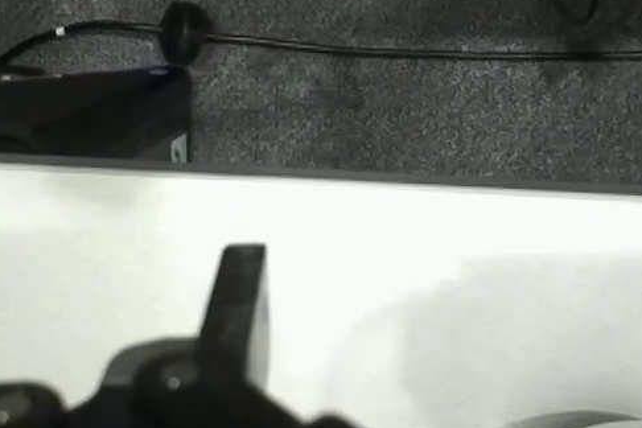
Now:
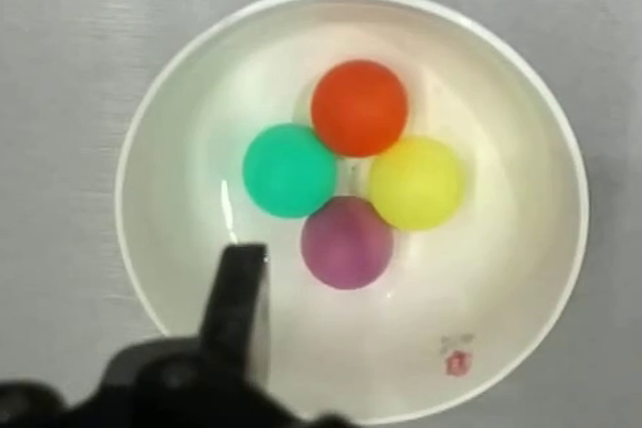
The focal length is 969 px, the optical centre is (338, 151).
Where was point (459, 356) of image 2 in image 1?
out of view
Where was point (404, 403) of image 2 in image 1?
out of view
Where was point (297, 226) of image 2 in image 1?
out of view
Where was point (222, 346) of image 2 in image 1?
on the gripper
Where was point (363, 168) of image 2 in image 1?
out of view
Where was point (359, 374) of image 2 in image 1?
out of view
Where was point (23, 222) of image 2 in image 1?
out of view
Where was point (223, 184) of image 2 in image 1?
out of view
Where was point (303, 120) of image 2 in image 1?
out of view
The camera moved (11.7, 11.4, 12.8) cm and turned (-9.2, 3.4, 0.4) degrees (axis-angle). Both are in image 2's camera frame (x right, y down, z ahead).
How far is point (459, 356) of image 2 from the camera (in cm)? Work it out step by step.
Same point in image 1: out of view, so can't triangulate
Estimated depth ~ 39.2 cm
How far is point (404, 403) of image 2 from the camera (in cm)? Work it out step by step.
Same point in image 1: out of view, so can't triangulate
Estimated depth ~ 38.8 cm
